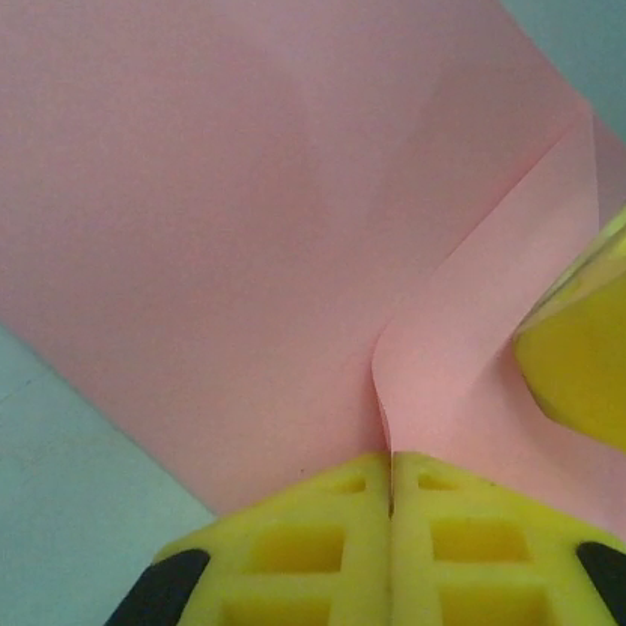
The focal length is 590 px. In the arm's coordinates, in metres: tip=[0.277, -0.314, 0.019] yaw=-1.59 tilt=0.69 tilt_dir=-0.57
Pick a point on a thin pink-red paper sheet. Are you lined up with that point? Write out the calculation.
Thin pink-red paper sheet: pixel (247, 155)
Going straight down, the gripper lands at: (383, 479)
Offset right in the picture ~ -0.023 m
Offset up in the picture ~ 0.052 m
Picture right, in the arm's axes = (cos(yaw), sin(yaw)) = (cos(-1.59), sin(-1.59)) = (-0.019, -1.000)
Picture up, in the arm's axes = (-sin(yaw), cos(yaw)) = (1.000, -0.019)
Move = offset right * picture right + offset up * picture up = -0.023 * (-0.019, -1.000) + 0.052 * (1.000, -0.019) = (0.052, 0.022) m
Target = tip + move = (0.277, -0.314) + (0.052, 0.022) = (0.329, -0.292) m
Distance to move = sqrt(0.052**2 + 0.022**2) = 0.056 m
Lined up (within 0.02 m)? 0.056 >= 0.02, so no
